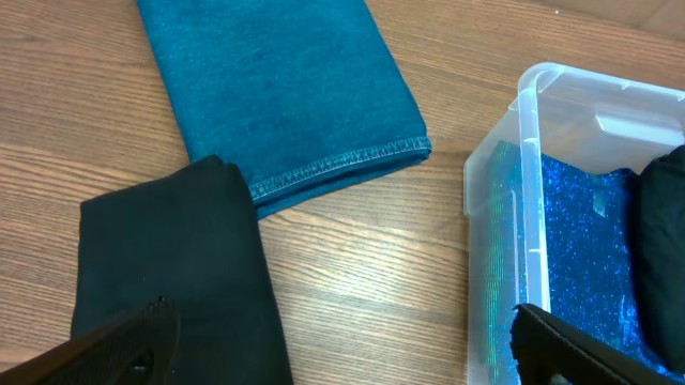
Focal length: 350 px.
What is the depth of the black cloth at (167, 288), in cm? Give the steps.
Real size ≈ 14.3 cm
Edges: (74, 309), (267, 266)
Apparent size = √((267 - 74)² + (309 - 266)²) = 198 px
Distance from the camera = focal length · real size / apparent size = 350 · 14.3 / 198 = 25.3 cm
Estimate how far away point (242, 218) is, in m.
0.27
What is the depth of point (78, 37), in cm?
37.0
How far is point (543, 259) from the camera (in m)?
0.21
